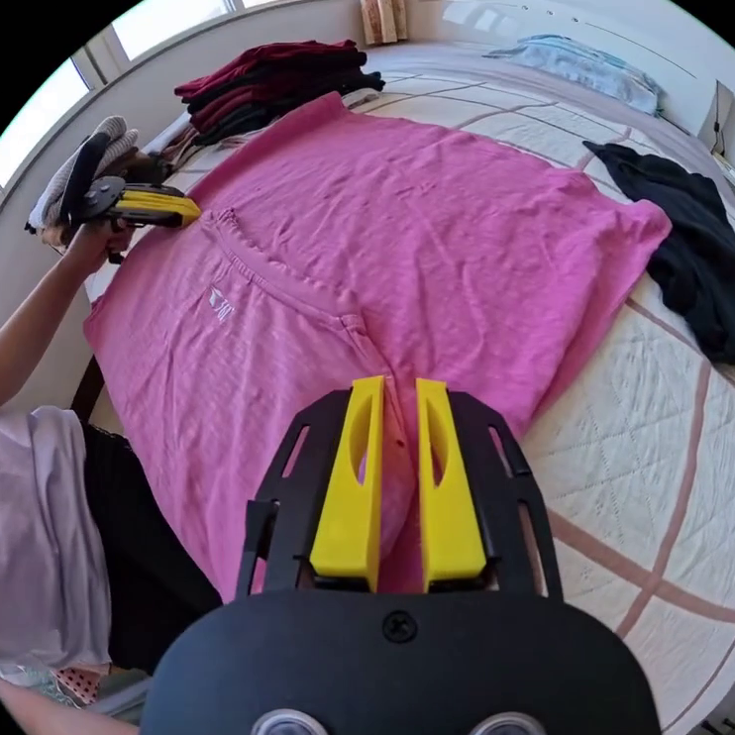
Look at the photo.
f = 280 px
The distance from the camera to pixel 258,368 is 0.20 m.
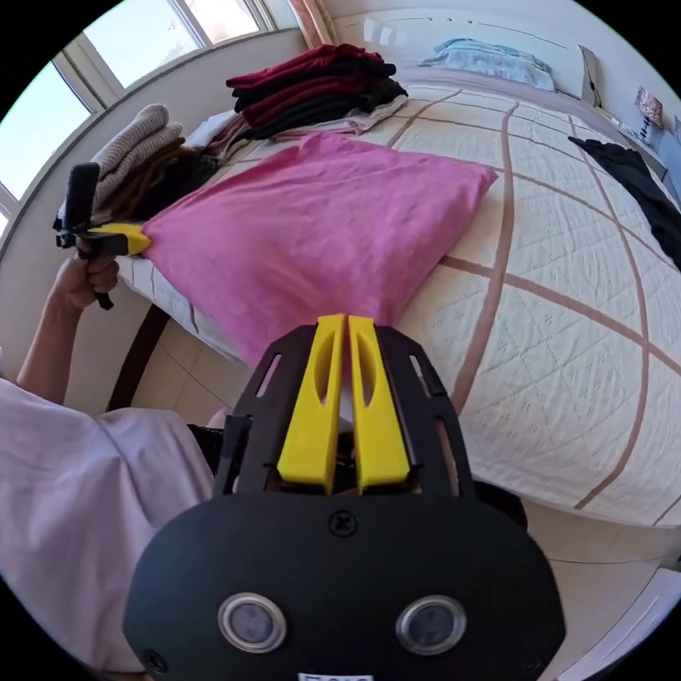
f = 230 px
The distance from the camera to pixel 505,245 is 0.18 m.
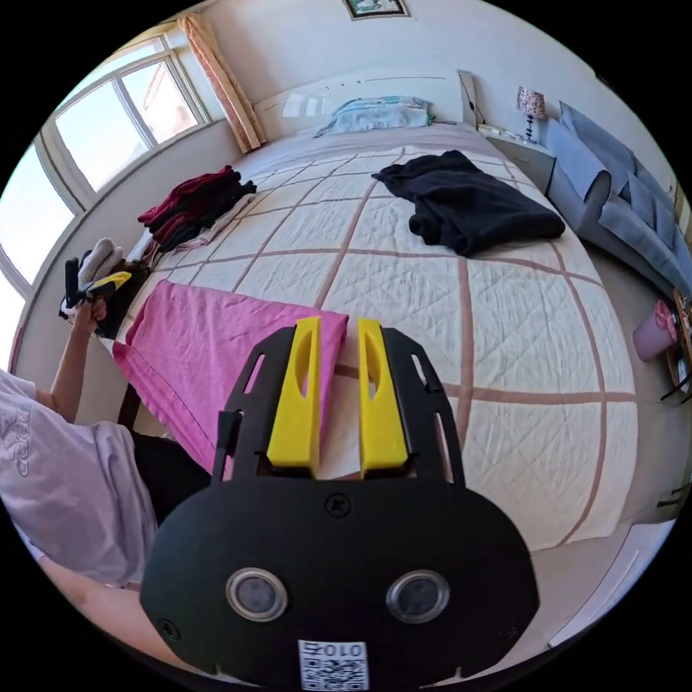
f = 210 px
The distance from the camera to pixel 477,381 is 0.18 m.
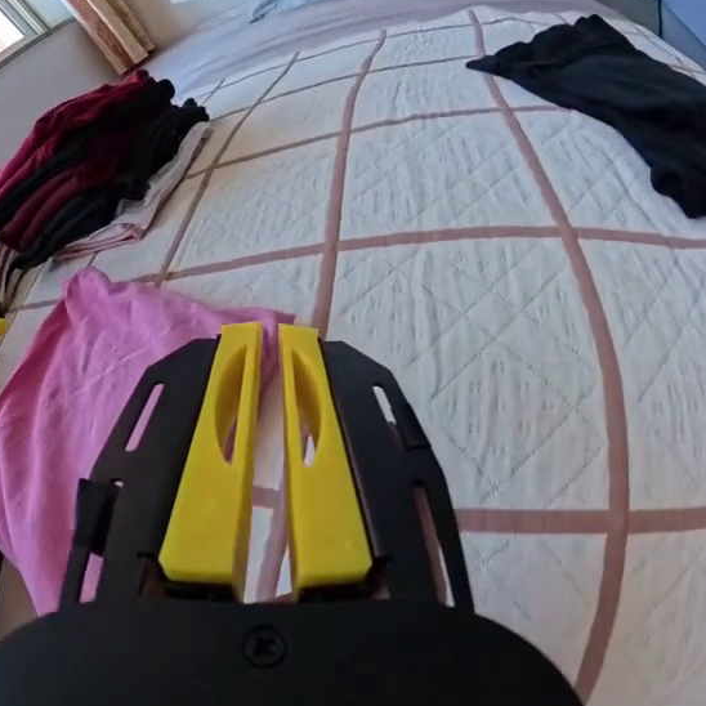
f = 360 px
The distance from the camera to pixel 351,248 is 0.29 m.
